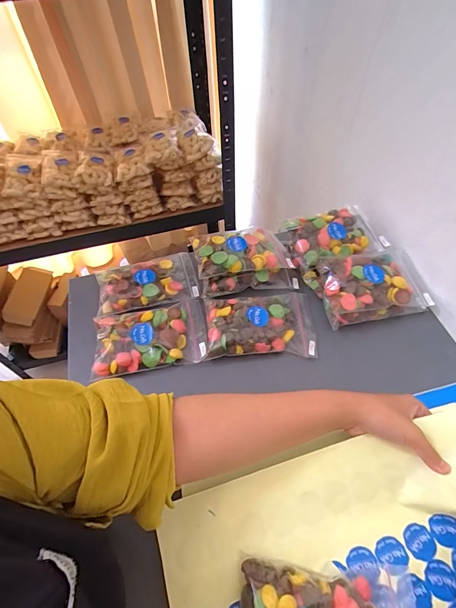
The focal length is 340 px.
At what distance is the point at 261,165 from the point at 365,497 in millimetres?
1014

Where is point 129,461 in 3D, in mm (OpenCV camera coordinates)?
(-71, 114, 242)

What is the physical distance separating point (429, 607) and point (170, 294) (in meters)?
0.431

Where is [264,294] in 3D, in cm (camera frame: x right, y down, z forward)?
(5.3, -1.3, 47.9)

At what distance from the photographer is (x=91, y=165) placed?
2.679 feet

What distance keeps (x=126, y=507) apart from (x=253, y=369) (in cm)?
23.7

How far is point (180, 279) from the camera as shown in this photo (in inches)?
20.03

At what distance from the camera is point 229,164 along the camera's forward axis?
855 mm

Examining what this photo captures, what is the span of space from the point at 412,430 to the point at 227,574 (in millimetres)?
217

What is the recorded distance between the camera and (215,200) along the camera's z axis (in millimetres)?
953

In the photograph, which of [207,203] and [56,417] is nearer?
[56,417]

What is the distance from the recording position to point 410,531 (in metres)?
0.325

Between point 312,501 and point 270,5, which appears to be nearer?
point 312,501

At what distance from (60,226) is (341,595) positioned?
3.015 feet

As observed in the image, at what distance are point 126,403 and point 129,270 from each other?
0.284 m

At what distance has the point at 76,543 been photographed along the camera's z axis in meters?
0.205

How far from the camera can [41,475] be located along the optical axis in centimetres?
21.5

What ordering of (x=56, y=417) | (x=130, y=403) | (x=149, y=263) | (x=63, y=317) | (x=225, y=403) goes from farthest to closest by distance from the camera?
(x=63, y=317), (x=149, y=263), (x=225, y=403), (x=130, y=403), (x=56, y=417)

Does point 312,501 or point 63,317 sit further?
point 63,317

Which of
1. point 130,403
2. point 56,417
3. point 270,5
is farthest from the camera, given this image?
point 270,5

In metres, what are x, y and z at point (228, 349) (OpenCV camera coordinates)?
(0.001, 0.059, 0.430)

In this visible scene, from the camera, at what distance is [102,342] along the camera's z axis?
0.441 meters

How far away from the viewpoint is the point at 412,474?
340mm
